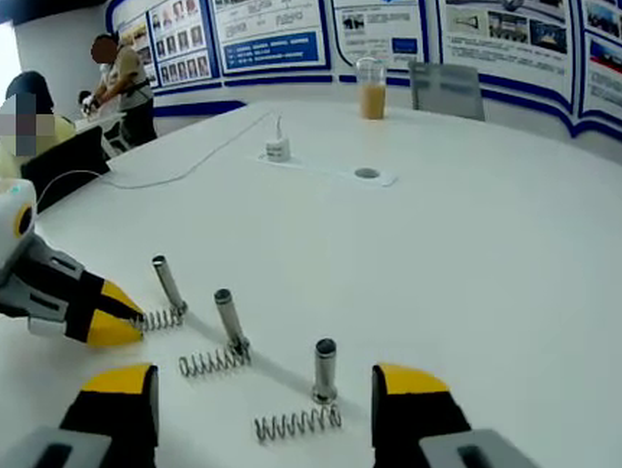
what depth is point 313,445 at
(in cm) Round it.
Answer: I'd estimate 15 cm.
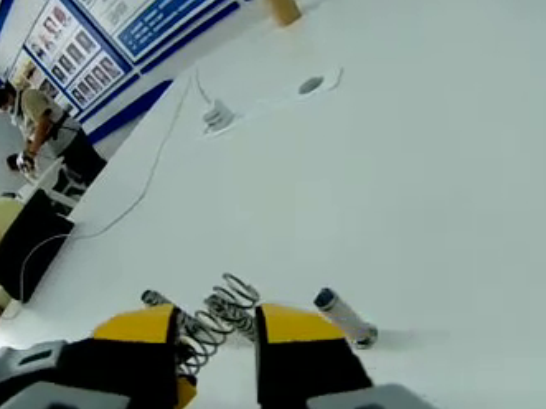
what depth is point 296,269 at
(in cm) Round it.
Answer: I'd estimate 27 cm.
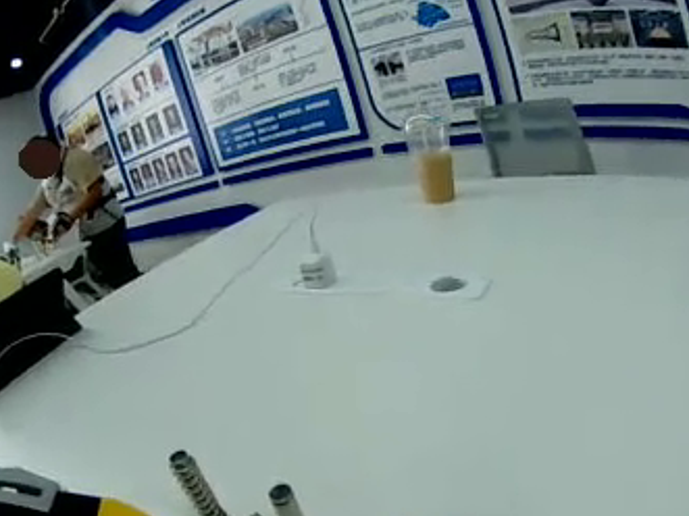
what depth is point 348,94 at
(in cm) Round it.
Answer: I'd estimate 230 cm.
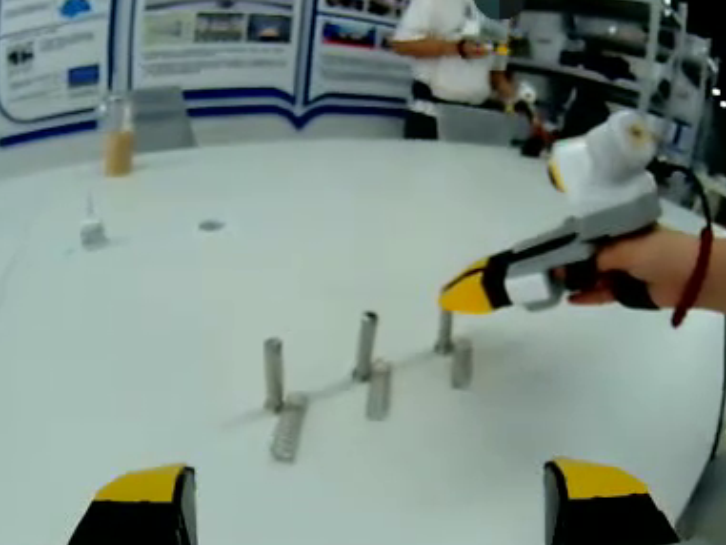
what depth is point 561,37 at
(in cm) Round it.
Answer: I'd estimate 211 cm.
